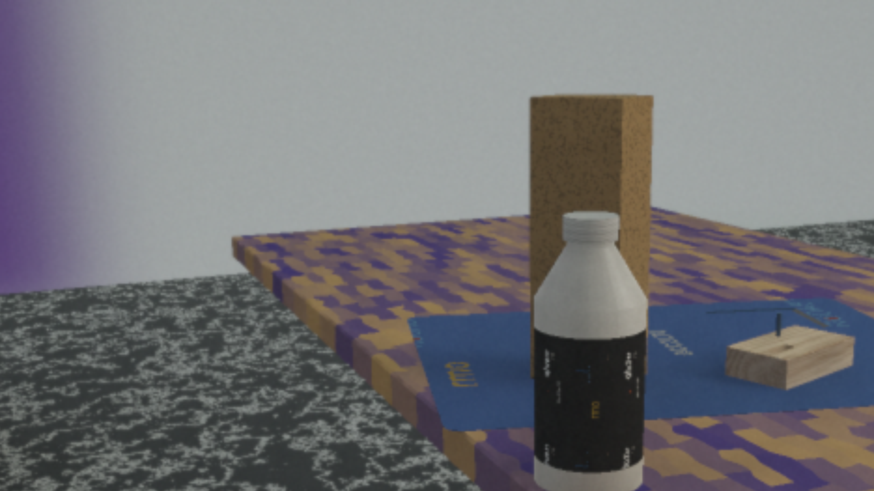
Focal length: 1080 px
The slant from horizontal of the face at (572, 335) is 89 deg.
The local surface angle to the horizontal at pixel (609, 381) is 90 deg.
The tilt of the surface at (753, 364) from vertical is 1 deg.
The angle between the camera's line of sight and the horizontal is 10 deg.
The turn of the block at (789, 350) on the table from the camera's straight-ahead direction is 51 deg.
